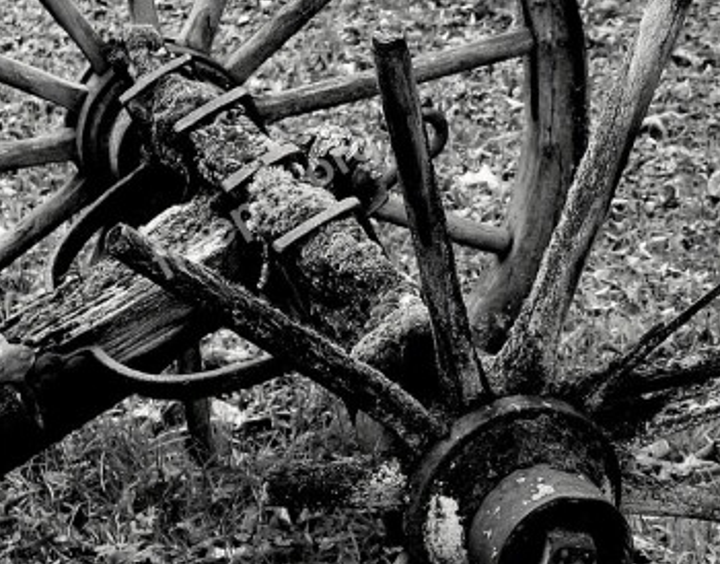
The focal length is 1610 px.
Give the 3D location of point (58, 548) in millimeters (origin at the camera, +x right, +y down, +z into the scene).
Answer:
(-773, 683, 4103)

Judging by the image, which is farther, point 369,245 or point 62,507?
point 62,507

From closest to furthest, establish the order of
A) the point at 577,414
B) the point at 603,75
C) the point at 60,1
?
the point at 577,414 → the point at 60,1 → the point at 603,75

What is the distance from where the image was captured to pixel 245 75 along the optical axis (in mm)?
4049

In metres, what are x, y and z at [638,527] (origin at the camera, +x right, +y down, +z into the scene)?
(0.70, 0.62, 4.07)

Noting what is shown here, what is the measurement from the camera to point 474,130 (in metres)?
6.38

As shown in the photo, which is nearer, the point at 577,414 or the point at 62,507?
the point at 577,414

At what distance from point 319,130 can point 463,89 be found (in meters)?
3.06

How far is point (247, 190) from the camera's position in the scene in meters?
3.55

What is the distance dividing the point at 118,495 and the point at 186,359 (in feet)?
1.35

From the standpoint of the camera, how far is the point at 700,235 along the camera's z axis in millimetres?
5495

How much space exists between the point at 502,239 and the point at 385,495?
4.76 ft

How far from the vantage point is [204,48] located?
13.4 ft

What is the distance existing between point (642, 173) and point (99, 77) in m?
2.61

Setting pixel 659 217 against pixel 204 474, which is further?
pixel 659 217

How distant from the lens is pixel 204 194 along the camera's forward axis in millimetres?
3662

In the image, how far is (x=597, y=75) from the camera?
266 inches

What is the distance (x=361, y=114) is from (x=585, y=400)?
11.9 feet

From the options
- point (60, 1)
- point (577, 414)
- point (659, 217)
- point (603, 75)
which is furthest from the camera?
point (603, 75)

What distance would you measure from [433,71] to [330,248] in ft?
3.03

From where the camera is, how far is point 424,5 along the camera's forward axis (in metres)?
7.47

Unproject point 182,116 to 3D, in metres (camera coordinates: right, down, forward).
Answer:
(-0.41, -0.38, 3.72)

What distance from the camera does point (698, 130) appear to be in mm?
6237
